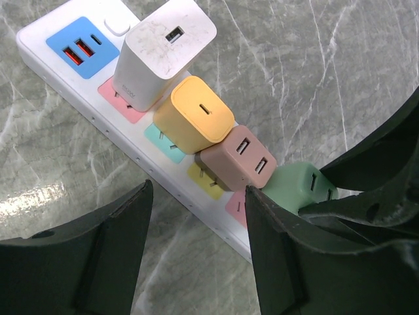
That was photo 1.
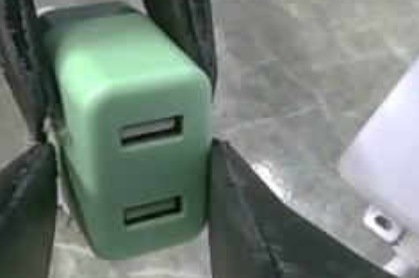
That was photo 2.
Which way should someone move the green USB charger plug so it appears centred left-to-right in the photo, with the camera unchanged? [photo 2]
right

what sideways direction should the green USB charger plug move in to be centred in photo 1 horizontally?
left

